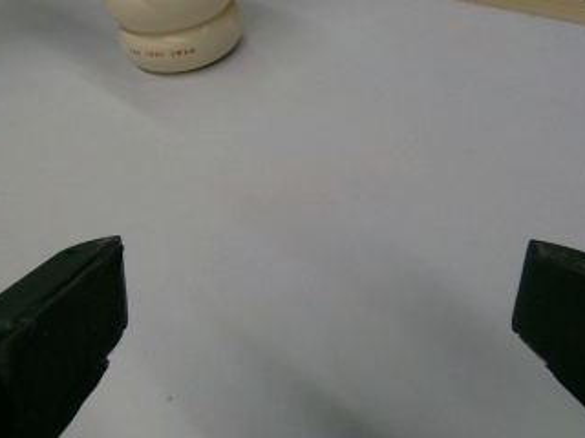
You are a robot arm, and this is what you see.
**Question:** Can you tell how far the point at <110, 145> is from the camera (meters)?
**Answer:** 0.266 meters

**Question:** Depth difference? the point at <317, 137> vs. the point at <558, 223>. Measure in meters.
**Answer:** 0.056 meters

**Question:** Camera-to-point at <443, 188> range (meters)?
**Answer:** 0.218 meters

